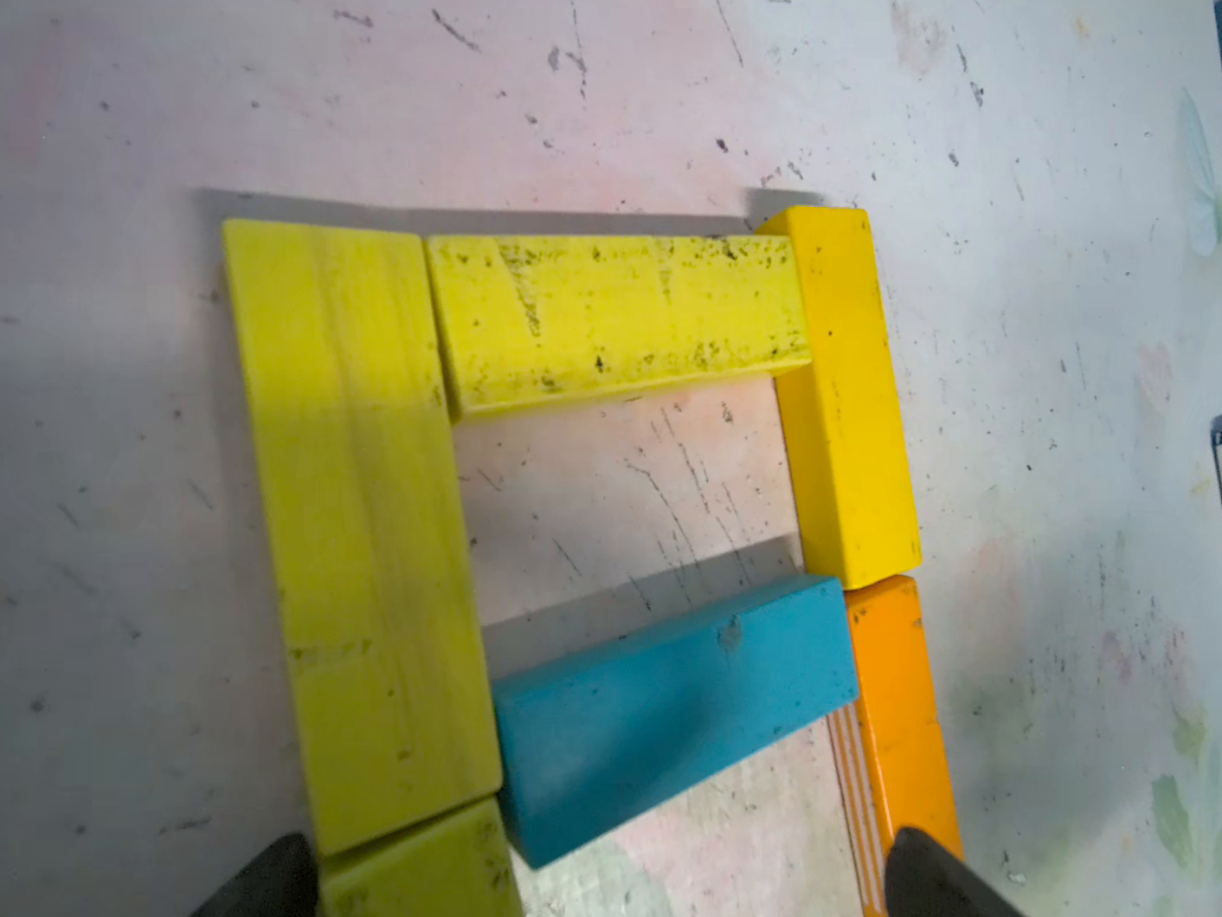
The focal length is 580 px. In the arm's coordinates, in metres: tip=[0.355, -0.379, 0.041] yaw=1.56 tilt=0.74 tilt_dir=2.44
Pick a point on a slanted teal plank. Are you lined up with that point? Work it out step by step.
Slanted teal plank: at (672, 709)
Spot straight below the gripper: (567, 813)
Offset right in the picture ≈ 0.023 m
Offset up in the picture ≈ 0.014 m
Picture right, in the arm's axes = (cos(yaw), sin(yaw)) = (cos(1.56), sin(1.56)) = (0.011, 1.000)
Picture up, in the arm's axes = (-sin(yaw), cos(yaw)) = (-1.000, 0.011)
Move = offset right × picture right + offset up × picture up = 0.023 × (0.011, 1.000) + 0.014 × (-1.000, 0.011) = (-0.014, 0.023) m
New position = tip + move = (0.355, -0.379) + (-0.014, 0.023) = (0.341, -0.356) m
Length of the move = √((-0.014)² + 0.023²) = 0.027 m
Lined up (within 0.02 m)? 0.027 ≥ 0.02, so no
